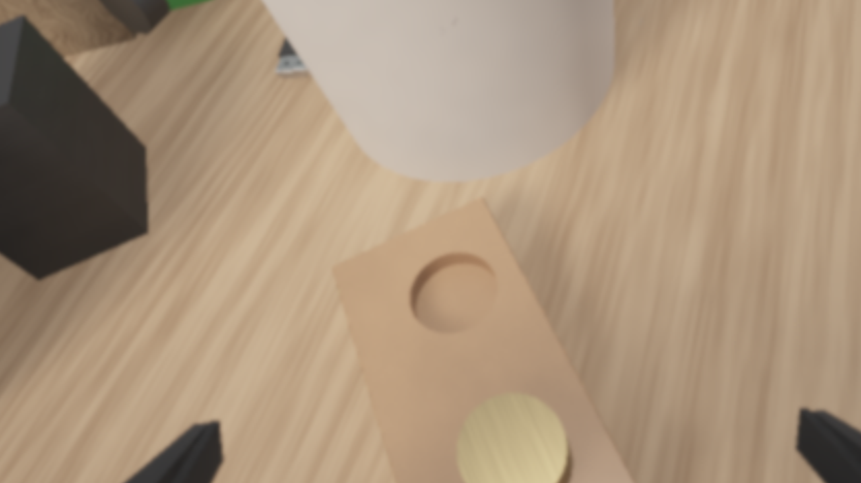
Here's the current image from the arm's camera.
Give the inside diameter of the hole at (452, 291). around 24 mm
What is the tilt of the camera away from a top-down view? around 37 deg
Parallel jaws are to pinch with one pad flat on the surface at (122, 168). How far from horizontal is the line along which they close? around 0 deg
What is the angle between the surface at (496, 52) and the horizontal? around 87 deg
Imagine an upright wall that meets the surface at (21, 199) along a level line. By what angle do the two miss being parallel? around 0 deg
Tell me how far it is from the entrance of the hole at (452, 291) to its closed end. around 6 mm
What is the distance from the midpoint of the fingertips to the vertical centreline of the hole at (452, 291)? around 52 mm
